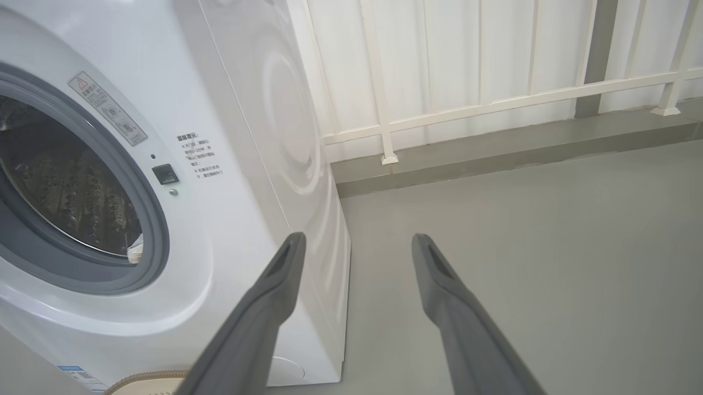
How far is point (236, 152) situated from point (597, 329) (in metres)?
0.695

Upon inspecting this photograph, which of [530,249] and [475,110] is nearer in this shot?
[530,249]

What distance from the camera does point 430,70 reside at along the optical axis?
109.0 cm

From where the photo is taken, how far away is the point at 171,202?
32.8 centimetres

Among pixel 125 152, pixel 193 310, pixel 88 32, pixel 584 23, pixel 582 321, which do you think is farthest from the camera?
pixel 584 23

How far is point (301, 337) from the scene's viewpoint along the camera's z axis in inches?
16.98

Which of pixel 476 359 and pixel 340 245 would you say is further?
pixel 340 245

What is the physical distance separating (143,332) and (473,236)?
0.821m

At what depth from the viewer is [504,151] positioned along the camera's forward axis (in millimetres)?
1078

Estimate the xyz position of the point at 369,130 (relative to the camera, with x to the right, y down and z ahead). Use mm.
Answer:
(92, -390, 1179)

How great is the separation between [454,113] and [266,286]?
48.78 inches

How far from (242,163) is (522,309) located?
623 mm

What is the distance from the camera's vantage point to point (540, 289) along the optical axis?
601 millimetres

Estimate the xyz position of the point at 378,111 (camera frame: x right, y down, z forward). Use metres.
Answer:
(0.127, -0.459, 1.138)

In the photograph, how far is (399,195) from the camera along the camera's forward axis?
1134mm

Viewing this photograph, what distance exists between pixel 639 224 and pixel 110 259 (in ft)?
4.030

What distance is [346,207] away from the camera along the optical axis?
1149 mm

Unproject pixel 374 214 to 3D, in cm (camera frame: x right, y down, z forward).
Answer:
(10.0, -1.7, 103.8)

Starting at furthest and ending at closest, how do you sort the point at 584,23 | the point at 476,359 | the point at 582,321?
the point at 584,23
the point at 582,321
the point at 476,359

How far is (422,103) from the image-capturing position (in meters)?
1.167

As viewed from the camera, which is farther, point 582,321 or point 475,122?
point 475,122

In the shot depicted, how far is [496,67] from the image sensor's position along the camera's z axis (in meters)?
1.076

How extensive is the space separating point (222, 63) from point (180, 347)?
18.01 inches
